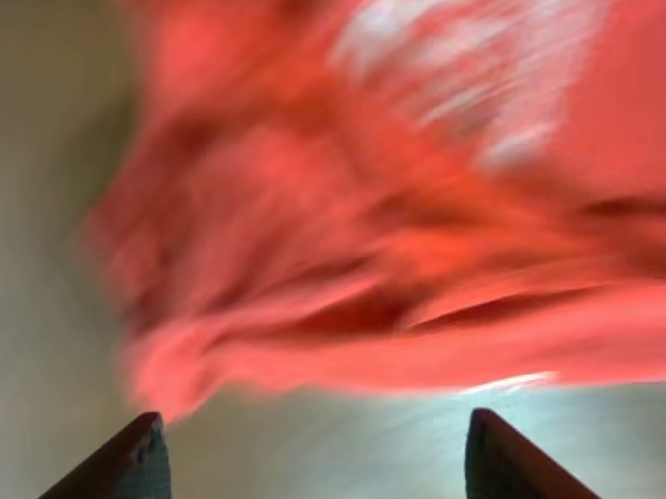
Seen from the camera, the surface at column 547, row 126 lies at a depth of 24.1 centimetres.
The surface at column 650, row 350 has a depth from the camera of 30.3 centimetres.
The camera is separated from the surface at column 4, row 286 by 21.7 centimetres.
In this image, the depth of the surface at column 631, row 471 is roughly 35.5 centimetres.
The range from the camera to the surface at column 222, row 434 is 27.1 centimetres.
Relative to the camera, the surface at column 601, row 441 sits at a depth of 33.5 centimetres.
